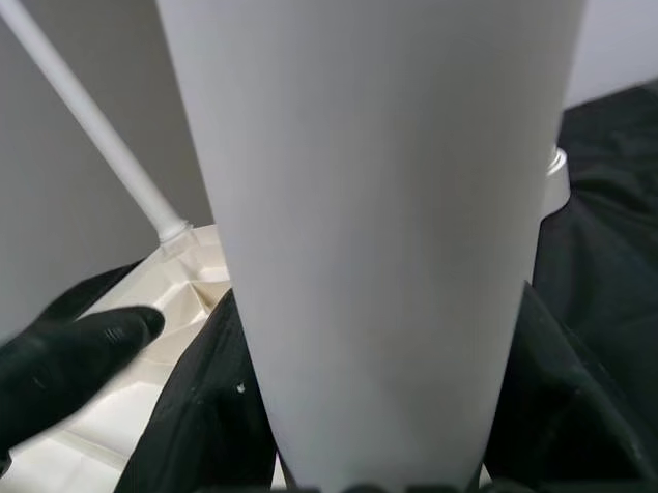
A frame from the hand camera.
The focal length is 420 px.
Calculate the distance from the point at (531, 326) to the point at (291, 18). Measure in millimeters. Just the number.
55
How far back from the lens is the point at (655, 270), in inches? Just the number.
11.3
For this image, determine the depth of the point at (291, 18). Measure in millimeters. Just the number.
43
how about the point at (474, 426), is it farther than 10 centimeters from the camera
nope
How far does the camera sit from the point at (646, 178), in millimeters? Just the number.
392
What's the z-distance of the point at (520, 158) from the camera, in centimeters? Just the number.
5.2
